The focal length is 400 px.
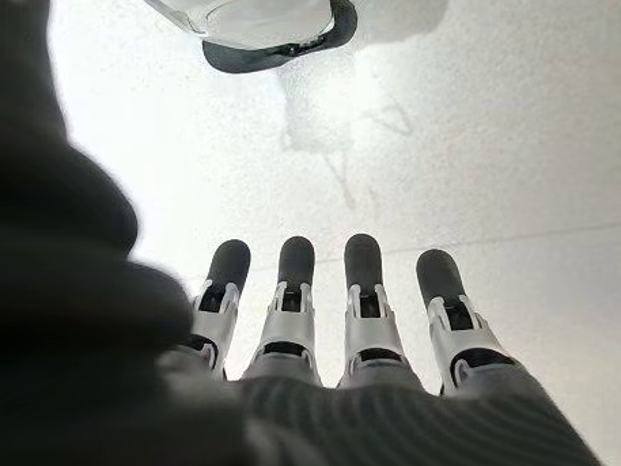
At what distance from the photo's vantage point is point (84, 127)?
1.794 ft

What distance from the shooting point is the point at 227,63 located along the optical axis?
0.496 metres

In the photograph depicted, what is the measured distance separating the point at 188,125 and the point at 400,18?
293 millimetres

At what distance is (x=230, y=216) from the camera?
601 millimetres

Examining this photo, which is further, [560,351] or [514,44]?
[560,351]

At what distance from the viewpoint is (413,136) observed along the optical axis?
546mm

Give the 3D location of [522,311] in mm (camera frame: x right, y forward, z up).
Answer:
(344, 662, -129)

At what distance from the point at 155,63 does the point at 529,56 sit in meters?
0.455

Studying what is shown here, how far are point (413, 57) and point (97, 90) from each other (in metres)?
0.403

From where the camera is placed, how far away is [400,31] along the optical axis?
0.491 meters

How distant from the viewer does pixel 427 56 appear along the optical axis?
503 millimetres

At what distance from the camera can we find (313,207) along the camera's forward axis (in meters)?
0.592

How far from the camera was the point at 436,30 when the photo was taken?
0.490m

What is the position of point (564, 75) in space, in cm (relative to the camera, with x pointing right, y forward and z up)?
(30.8, 51.0, 19.1)

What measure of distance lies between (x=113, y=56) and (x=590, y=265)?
726 mm

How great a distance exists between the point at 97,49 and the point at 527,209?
610 millimetres

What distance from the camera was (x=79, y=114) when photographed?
540 millimetres

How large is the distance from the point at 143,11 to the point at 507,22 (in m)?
0.428

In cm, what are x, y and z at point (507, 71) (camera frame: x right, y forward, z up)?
(23.9, 51.0, 19.6)
